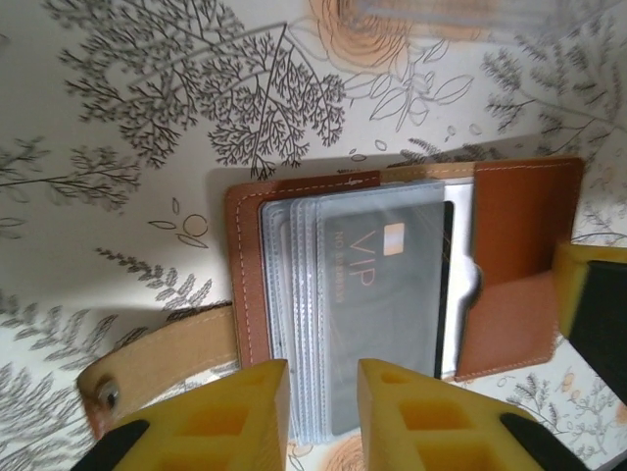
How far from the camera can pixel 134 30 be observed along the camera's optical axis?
100 millimetres

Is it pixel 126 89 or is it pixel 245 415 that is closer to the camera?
pixel 245 415

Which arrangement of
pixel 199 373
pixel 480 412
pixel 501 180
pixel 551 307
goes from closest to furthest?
pixel 480 412
pixel 199 373
pixel 501 180
pixel 551 307

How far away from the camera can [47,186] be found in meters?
0.10

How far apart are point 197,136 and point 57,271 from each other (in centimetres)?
5.5

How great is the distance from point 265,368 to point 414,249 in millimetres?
78

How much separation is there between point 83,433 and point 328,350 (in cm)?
8.4

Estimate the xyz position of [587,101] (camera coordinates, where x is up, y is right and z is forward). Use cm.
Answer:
(6.6, 13.4, 18.7)

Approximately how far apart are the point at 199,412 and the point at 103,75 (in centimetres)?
8.8

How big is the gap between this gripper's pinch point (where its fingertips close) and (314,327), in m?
0.04

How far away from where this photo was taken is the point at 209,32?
108mm

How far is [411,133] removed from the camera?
0.480ft

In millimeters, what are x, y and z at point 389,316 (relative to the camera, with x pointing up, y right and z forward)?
(-30, 27, 144)

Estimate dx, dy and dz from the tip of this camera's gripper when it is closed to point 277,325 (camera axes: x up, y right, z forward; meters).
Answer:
(0.004, -0.015, 0.037)

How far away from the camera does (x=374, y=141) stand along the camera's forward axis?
14.0cm

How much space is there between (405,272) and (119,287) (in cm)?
9.7

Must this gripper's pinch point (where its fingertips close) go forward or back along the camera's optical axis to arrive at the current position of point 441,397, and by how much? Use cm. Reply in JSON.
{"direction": "back", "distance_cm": 2.3}

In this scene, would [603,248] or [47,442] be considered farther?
[603,248]

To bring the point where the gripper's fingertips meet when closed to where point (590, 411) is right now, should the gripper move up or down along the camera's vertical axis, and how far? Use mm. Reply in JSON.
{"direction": "down", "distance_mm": 93}

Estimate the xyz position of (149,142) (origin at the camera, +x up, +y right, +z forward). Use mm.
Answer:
(27, -48, 108)

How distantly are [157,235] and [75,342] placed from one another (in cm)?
4.0

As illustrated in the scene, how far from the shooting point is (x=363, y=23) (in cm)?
12.7

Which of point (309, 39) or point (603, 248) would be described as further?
point (603, 248)

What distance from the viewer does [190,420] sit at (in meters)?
0.07

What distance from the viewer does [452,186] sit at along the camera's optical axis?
0.478 ft

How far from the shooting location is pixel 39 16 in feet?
0.30

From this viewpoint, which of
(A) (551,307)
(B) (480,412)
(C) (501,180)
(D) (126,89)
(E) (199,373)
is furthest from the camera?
(A) (551,307)
